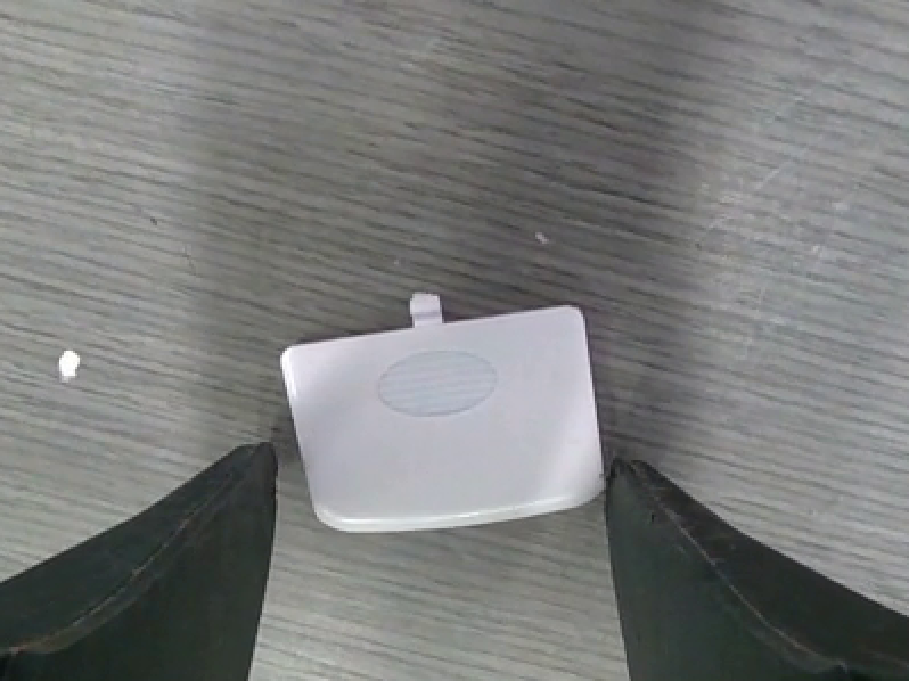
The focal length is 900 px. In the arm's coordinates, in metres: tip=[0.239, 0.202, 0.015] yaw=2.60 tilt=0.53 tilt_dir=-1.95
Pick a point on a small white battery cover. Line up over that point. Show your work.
Small white battery cover: at (440, 417)
Spot straight below the gripper: (437, 471)
Gap right in the picture ≈ 0.001 m
Gap up in the picture ≈ 0.011 m
Picture right, in the arm's axes = (cos(yaw), sin(yaw)) = (cos(2.60), sin(2.60)) = (-0.857, 0.516)
Picture up, in the arm's axes = (-sin(yaw), cos(yaw)) = (-0.516, -0.857)
Move = gap right × picture right + gap up × picture up = 0.001 × (-0.857, 0.516) + 0.011 × (-0.516, -0.857) = (-0.007, -0.009) m
New position = tip + move = (0.239, 0.202) + (-0.007, -0.009) = (0.232, 0.193) m
Distance to move = √((-0.007)² + (-0.009)²) = 0.011 m
Lined up before the move (within 0.02 m)? 0.011 < 0.02, so yes
